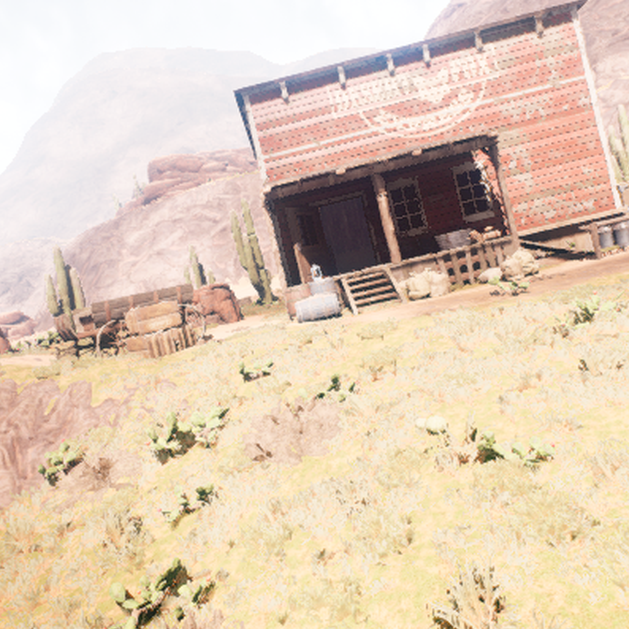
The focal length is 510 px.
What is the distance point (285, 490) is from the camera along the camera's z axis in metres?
6.09

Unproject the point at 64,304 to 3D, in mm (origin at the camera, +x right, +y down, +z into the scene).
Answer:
(-10625, -406, 20416)

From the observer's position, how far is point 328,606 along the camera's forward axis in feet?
14.2

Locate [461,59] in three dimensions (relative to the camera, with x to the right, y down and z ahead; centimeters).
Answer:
(432, -765, 1533)

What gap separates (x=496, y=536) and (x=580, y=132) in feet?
48.3

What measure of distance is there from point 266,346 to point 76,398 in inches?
149

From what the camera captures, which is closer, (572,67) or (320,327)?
(320,327)

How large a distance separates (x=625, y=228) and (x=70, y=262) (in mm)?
55329

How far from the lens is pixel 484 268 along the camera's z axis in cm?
1386

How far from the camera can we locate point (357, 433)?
22.0 ft

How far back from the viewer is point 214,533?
564 cm

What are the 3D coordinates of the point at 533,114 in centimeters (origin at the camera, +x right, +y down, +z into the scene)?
(639, -595, 1553)

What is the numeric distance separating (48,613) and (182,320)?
8.22 meters

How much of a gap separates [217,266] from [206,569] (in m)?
39.2

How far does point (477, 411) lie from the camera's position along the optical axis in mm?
6389

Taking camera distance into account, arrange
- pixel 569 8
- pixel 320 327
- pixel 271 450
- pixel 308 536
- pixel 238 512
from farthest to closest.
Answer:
pixel 569 8 → pixel 320 327 → pixel 271 450 → pixel 238 512 → pixel 308 536

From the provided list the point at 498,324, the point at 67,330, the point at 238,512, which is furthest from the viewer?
the point at 67,330

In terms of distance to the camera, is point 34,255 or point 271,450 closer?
point 271,450

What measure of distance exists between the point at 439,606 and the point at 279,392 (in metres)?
4.80

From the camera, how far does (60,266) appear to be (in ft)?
67.0

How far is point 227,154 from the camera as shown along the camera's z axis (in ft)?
205

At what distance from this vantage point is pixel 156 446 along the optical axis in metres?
7.24
